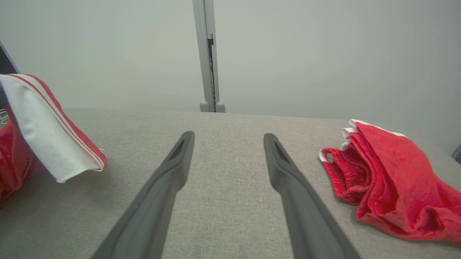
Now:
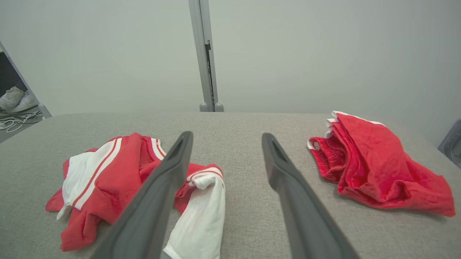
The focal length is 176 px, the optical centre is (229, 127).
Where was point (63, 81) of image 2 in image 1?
[58, 73]
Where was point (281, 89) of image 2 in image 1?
[287, 90]
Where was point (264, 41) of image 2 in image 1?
[271, 38]
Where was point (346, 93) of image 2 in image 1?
[356, 96]
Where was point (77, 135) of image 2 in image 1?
hidden
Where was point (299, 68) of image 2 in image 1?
[308, 68]
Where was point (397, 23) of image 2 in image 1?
[416, 24]
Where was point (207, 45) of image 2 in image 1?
[210, 40]
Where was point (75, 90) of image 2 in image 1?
[70, 83]
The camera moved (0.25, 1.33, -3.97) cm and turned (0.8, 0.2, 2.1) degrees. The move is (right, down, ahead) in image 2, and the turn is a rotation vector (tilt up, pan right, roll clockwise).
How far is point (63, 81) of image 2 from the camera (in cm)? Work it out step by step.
Match in image 1: (58, 73)
Lens distortion: too large to triangulate
Depth ≈ 85.2 cm
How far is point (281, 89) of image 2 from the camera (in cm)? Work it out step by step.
Match in image 1: (287, 90)
Lens distortion: small
Without the rotation = (287, 90) rotated by (-0.8, -0.2, -2.1) degrees = (285, 91)
Shift in x = 285 - 281 = 4 px, too small to triangulate
Depth ≈ 69.8 cm
